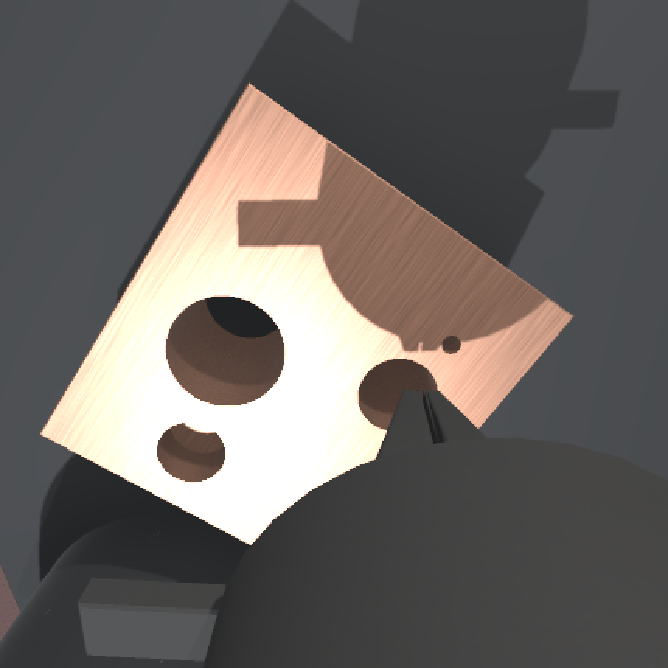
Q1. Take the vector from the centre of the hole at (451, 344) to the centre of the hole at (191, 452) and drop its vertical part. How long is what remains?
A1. 10 cm.

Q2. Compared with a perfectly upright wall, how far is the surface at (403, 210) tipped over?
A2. 90 deg.

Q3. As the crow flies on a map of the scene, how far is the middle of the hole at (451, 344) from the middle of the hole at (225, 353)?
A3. 8 cm.

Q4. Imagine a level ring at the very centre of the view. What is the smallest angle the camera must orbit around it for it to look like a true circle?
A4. 20 deg.

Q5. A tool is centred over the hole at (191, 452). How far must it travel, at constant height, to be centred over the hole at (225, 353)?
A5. 4 cm.

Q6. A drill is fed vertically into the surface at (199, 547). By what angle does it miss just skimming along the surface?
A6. 4 deg.

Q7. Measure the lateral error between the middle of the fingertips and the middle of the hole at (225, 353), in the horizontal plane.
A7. 6 cm.

